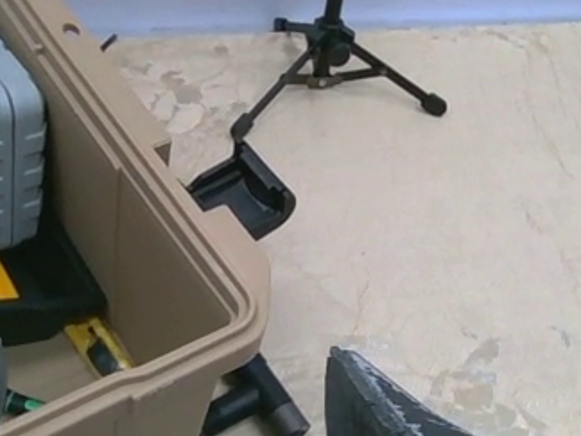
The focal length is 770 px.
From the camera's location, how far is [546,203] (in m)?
0.663

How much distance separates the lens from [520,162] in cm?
69.3

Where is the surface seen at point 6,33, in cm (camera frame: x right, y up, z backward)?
(-17.5, 11.3, -45.8)

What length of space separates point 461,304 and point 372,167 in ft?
0.470

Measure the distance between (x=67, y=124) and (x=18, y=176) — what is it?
5.1 centimetres

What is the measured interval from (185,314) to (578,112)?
51.5cm

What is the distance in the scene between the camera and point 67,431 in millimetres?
284

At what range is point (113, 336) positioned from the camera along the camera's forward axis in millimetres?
481

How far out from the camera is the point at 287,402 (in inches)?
18.65

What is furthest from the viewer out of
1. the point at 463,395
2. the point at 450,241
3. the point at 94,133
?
the point at 450,241

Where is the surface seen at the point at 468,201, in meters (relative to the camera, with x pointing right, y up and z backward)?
(0.143, 0.013, -0.650)

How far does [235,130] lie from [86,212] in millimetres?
224

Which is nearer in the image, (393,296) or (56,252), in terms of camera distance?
(56,252)

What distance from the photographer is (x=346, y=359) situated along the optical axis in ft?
0.452

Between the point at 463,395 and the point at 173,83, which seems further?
the point at 173,83

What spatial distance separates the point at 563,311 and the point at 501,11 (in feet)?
1.299

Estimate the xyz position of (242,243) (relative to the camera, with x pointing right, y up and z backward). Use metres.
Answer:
(-0.023, -0.012, -0.353)

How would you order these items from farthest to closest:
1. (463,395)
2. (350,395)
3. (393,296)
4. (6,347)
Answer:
(393,296)
(463,395)
(6,347)
(350,395)

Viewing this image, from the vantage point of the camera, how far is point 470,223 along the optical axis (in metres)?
0.633

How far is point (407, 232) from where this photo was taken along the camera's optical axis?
615 millimetres

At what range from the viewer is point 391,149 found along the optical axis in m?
0.675

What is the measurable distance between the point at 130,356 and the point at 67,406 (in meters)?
0.190

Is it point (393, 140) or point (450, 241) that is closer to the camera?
point (450, 241)
